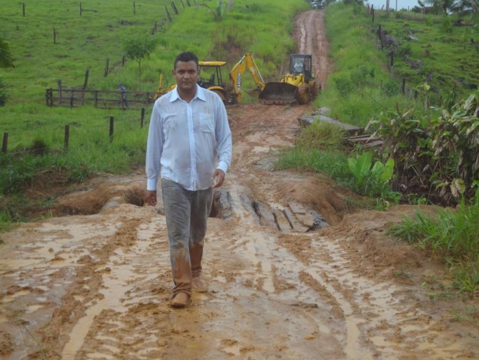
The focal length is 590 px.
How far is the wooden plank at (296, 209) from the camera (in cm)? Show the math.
Edges: (289, 208), (305, 209)
Real size: about 25.9 cm
Size in the image = sqrt((305 - 289)^2 + (209 - 208)^2) = 16 px
Distance from the camera = focal length * real size / size in the image = 590 * 25.9 / 16 = 955.1 cm
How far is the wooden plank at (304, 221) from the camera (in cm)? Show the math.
Edges: (296, 217), (314, 217)
Real size: about 26.9 cm
Size in the image = 314 - 296 = 18 px
Distance from the camera = focal length * real size / size in the image = 590 * 26.9 / 18 = 881.7 cm
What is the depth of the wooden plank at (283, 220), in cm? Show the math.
Edges: (276, 208), (287, 232)
Real size: about 40.4 cm
Size in the image = sqrt((287 - 276)^2 + (232 - 208)^2) = 26 px
Distance from the camera = focal length * real size / size in the image = 590 * 40.4 / 26 = 916.8 cm
